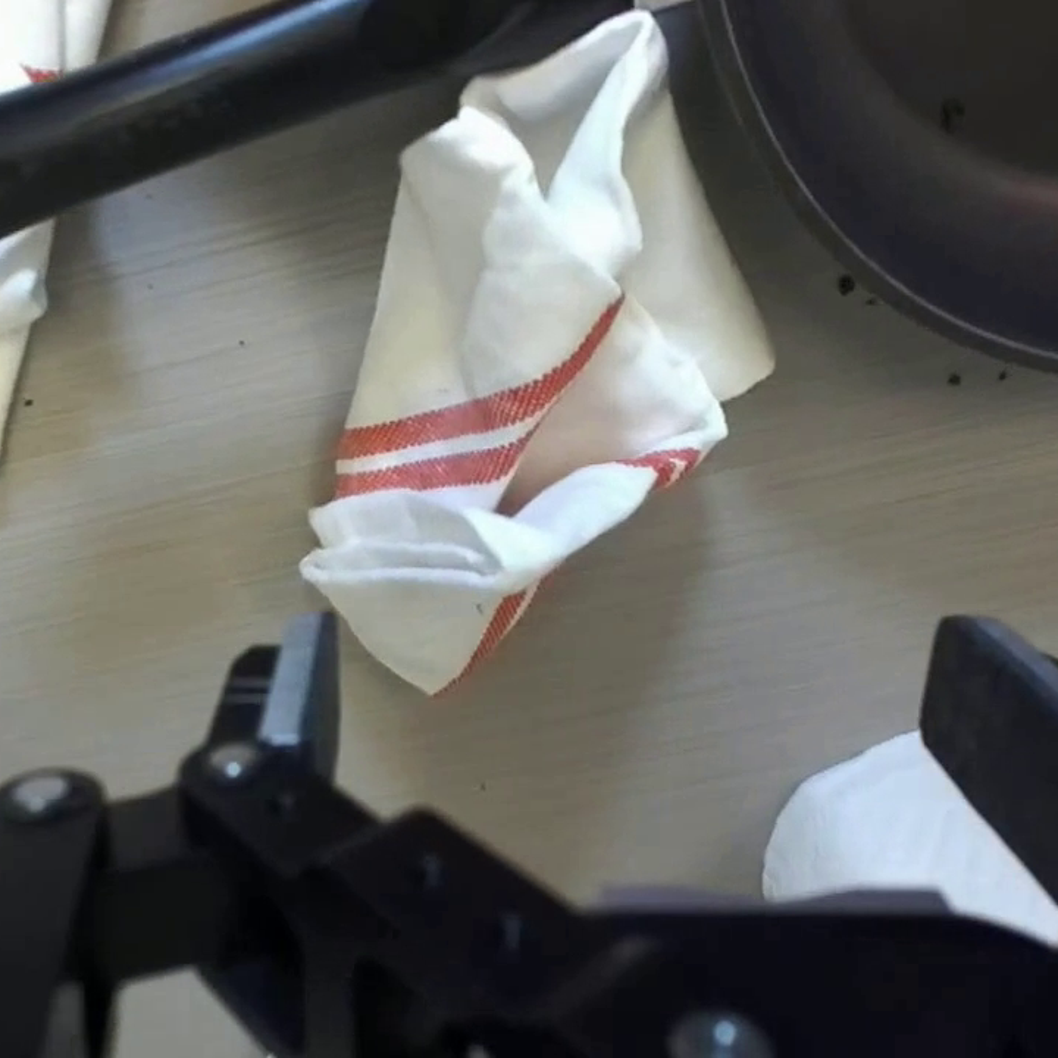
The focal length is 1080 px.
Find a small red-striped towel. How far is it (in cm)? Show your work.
Position in the image: (498, 353)
Endpoints: (394, 203), (653, 491)
Apparent span = √((653 − 394)² + (491 − 203)²) = 387 px
True span ≈ 10.5 cm
Depth = focal length × true span ÷ apparent span = 1080 × 10.5 ÷ 387 = 29.3 cm
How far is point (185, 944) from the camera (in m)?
0.11
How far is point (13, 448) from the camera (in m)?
0.36
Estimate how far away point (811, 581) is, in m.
0.39
